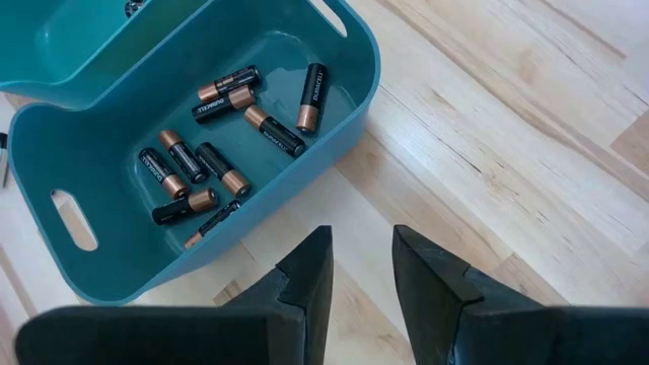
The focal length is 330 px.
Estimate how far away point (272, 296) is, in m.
0.062
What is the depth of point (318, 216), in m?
0.233
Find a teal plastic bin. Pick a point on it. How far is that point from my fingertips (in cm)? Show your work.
Where the fingertips would meet: at (359, 241), depth ≈ 10.9 cm
Teal plastic bin: at (75, 147), depth ≈ 22.6 cm
Forward = object depth - fingertip depth = 22.6 - 10.9 = 11.7 cm
Right of the fingertips ≈ -18.4 cm
Down from the fingertips ≈ -4.4 cm
Straight-line distance = √(forward² + right² + down²) = √(11.7² + (-18.4)² + (-4.4)²) = 22.2 cm
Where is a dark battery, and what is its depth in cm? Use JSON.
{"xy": [169, 180], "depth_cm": 24.5}
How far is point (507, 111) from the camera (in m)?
0.219
